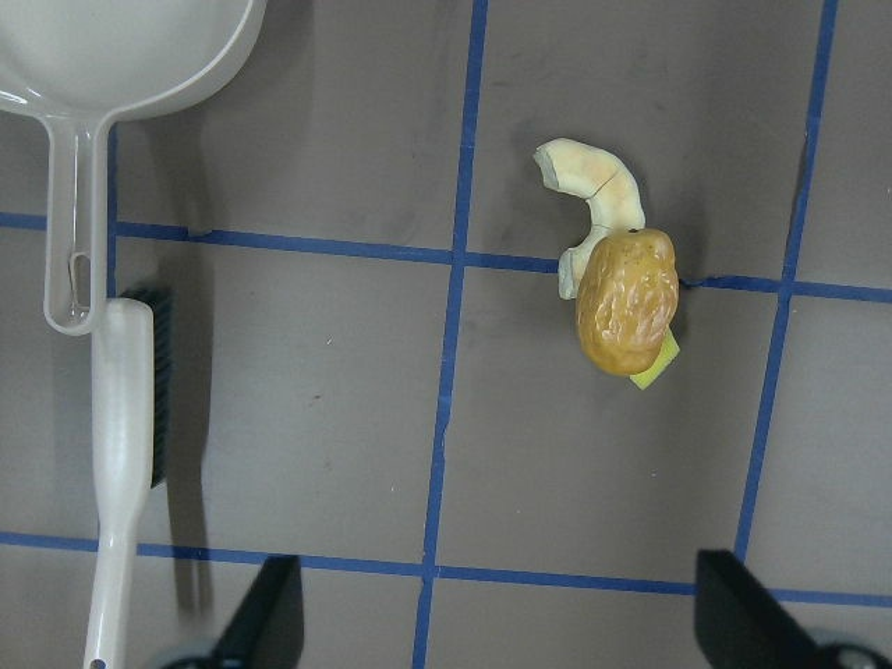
Input: Which of the brush handle @ (121,342) or the white dustpan is nearest the gripper's fingertips?
Output: brush handle
